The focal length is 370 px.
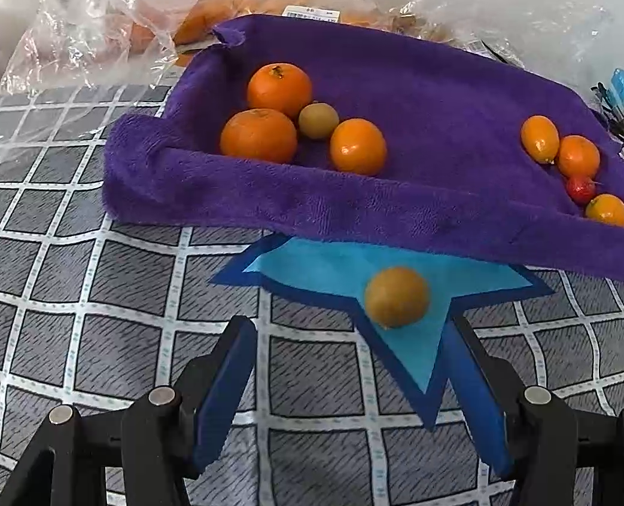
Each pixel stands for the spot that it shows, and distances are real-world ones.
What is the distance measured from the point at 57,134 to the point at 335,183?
208 millimetres

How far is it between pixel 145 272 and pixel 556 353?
0.202 m

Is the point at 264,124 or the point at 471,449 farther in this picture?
the point at 264,124

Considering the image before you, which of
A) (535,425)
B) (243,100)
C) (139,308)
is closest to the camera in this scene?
(535,425)

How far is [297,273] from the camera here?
169 millimetres

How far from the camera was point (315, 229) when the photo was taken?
174mm

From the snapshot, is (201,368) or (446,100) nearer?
(201,368)

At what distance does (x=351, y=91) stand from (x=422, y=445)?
24.3 cm

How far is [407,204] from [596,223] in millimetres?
115

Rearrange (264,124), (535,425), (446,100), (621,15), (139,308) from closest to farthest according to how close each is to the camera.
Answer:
(535,425)
(139,308)
(264,124)
(446,100)
(621,15)

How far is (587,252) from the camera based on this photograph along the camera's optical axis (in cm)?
17.0

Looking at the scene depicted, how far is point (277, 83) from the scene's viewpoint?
0.203m

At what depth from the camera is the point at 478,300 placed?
16.8 centimetres

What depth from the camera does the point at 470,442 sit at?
12.6 centimetres

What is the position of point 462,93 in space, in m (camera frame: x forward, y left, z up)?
(0.285, -0.132, 0.142)

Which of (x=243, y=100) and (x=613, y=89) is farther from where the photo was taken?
(x=613, y=89)

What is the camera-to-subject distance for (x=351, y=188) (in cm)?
15.8

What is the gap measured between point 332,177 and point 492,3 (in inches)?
13.63

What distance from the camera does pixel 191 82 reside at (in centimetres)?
19.3

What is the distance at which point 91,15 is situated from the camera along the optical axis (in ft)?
0.744

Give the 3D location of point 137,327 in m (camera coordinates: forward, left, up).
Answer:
(0.140, 0.073, -0.032)

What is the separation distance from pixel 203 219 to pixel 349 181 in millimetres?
74

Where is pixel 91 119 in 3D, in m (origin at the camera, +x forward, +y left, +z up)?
(0.217, 0.161, 0.091)
